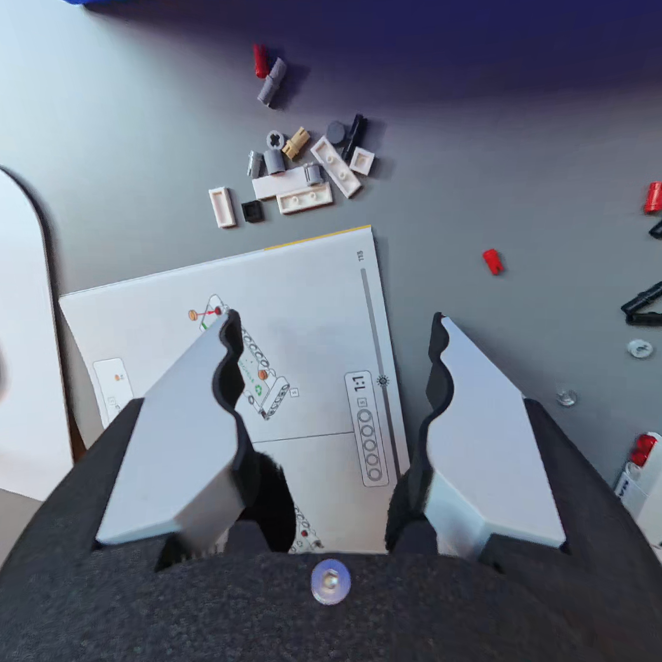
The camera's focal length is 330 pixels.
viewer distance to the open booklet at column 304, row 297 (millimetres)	163
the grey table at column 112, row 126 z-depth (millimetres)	156
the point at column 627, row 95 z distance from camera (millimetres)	120
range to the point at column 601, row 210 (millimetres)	131
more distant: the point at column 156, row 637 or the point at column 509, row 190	point at column 509, row 190
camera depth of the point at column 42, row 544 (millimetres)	56
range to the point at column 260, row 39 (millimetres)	136
